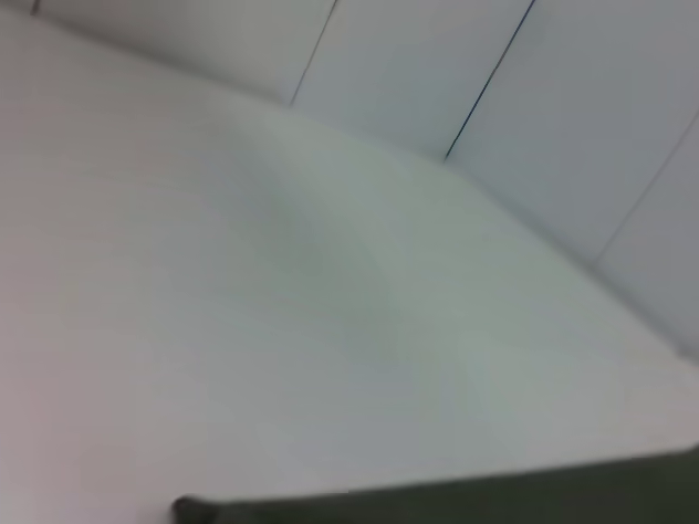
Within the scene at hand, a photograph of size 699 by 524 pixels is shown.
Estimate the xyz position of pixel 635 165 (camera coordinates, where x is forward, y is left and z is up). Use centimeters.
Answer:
(106.4, -44.4, 15.1)

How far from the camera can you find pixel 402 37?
1.129 m

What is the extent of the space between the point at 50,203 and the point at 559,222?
87.6 centimetres

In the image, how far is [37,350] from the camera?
353mm

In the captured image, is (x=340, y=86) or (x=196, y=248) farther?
(x=340, y=86)

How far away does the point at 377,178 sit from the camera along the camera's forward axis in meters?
0.999

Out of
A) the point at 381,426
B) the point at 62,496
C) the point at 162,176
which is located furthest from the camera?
the point at 162,176

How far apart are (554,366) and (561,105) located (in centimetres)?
63.9

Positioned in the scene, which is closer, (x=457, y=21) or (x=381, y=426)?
(x=381, y=426)

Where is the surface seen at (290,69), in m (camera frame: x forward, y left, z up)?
(1.055, 0.092, 0.301)

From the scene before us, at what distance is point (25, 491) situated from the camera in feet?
0.914

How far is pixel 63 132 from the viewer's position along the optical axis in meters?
0.610

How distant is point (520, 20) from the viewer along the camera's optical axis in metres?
1.248

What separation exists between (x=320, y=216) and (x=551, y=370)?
0.949 ft

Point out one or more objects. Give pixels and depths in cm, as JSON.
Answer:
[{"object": "shirt", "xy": [459, 504], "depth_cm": 40.7}]

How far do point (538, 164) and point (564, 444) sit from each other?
0.744m

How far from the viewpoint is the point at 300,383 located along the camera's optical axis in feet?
1.451

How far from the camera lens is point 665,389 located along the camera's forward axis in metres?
0.792
